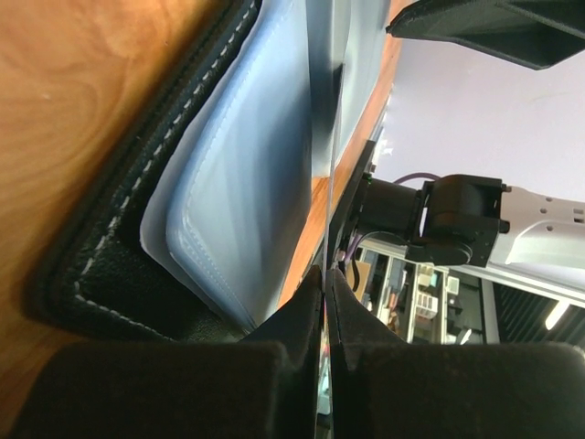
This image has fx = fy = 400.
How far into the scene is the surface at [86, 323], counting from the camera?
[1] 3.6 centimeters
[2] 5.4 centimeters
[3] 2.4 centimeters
2
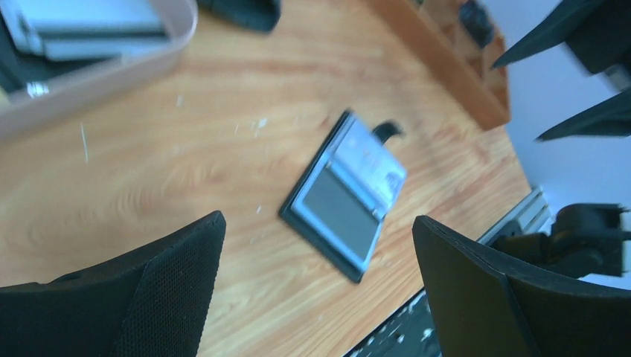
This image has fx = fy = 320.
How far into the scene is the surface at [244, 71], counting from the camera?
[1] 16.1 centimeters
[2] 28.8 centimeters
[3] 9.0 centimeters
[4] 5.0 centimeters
2
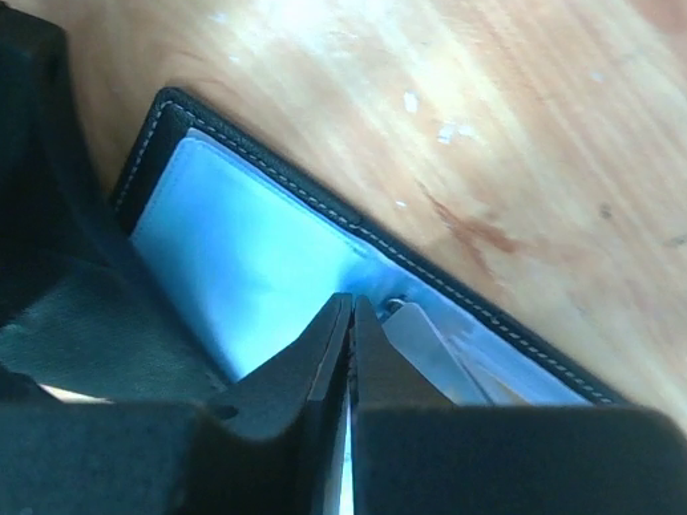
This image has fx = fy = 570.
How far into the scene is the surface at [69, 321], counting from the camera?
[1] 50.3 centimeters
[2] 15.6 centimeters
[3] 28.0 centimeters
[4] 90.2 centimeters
2
